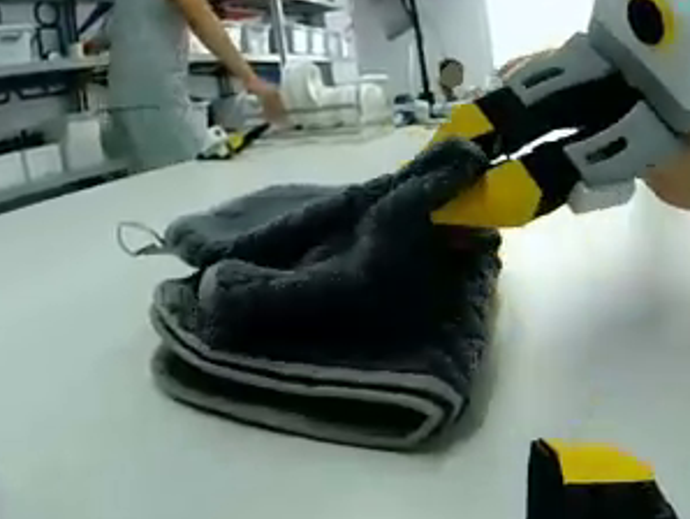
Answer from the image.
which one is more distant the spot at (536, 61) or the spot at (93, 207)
the spot at (93, 207)

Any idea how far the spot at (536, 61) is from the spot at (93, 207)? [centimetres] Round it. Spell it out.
seventy-nine centimetres

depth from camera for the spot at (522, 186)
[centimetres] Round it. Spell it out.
twenty centimetres

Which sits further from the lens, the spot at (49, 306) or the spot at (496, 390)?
the spot at (49, 306)

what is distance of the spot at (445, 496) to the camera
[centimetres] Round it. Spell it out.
sixteen centimetres

